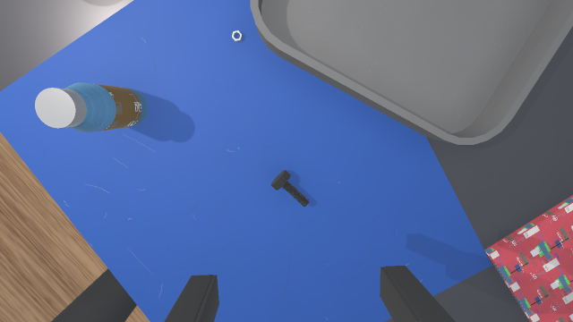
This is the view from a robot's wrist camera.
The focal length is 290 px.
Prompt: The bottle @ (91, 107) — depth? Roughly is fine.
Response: About 24 centimetres

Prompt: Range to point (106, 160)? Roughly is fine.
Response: About 34 centimetres

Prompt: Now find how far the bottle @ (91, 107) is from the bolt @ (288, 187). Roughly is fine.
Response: About 20 centimetres

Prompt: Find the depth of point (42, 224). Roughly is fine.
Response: About 104 centimetres

